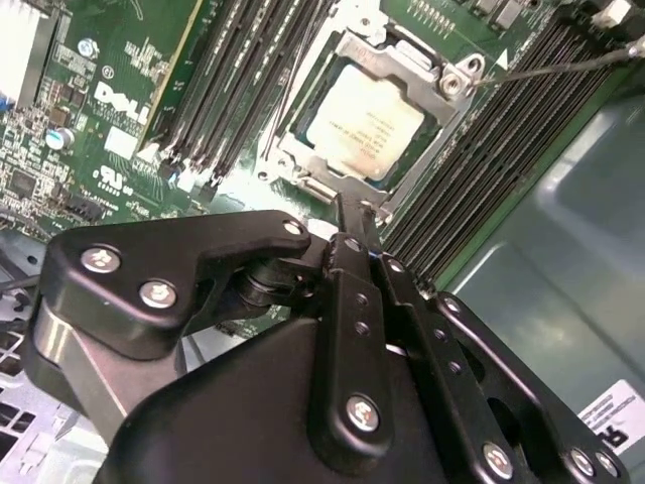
real distance the socket located at (x=398, y=55) to the cpu located at (x=365, y=126):
3.3cm
estimated depth of the point at (x=302, y=354):
7.7cm
the point at (x=506, y=376) / the point at (x=234, y=400) distance:
7.4cm
the cpu located at (x=365, y=126) depth estimate:
18.4cm
farther from camera (the point at (x=234, y=400) vs the socket located at (x=398, y=55)):
the socket located at (x=398, y=55)
the point at (x=506, y=376) camera depth:
10.1cm
